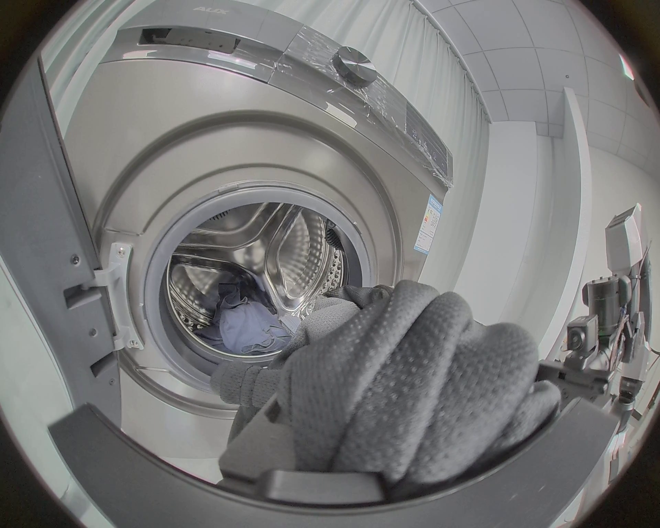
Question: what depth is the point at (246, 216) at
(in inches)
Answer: 16.6

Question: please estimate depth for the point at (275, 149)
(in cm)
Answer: 16.3

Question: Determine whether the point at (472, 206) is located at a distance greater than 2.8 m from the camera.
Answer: no

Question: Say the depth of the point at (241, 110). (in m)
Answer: 0.126

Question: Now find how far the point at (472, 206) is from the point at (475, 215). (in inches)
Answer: 8.1

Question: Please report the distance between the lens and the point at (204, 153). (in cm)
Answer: 13.1

